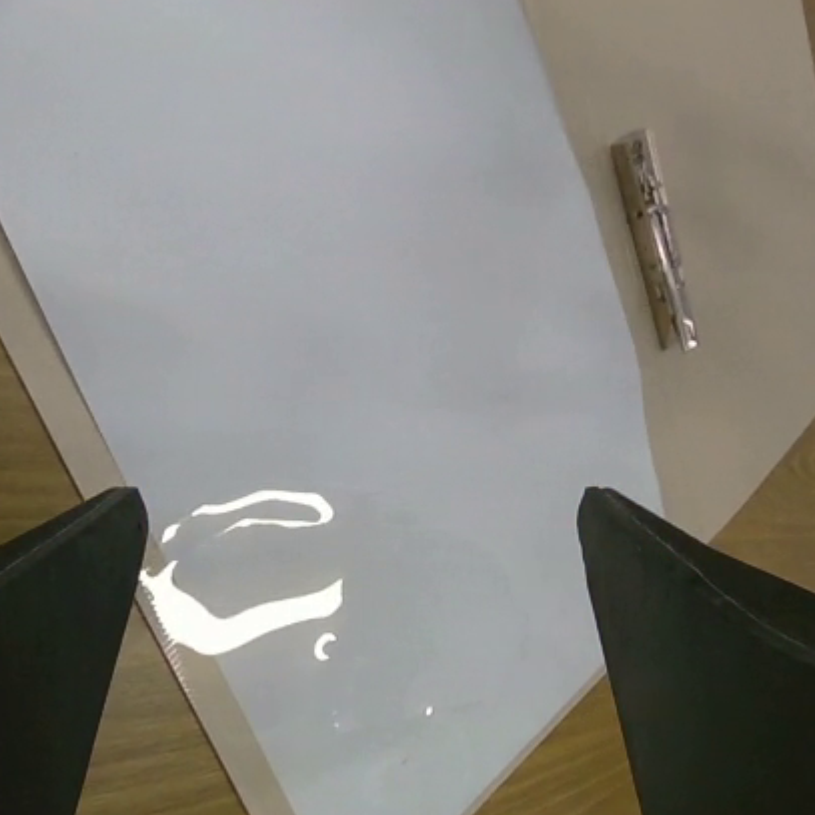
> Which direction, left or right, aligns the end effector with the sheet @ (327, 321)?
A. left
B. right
A.
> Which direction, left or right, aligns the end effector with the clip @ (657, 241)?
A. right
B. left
A.
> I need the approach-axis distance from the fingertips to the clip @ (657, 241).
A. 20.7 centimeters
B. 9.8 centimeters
A.
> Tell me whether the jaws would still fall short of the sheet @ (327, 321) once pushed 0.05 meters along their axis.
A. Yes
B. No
A.
